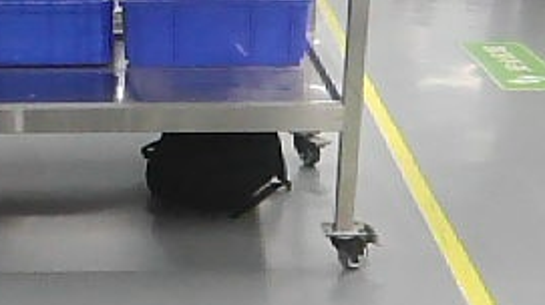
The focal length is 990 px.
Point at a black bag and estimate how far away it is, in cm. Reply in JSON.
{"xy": [214, 171], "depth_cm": 248.2}
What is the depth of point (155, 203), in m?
2.594
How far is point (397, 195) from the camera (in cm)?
264.4
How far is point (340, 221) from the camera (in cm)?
217.4
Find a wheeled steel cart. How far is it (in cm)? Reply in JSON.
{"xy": [5, 121], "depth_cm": 210.8}
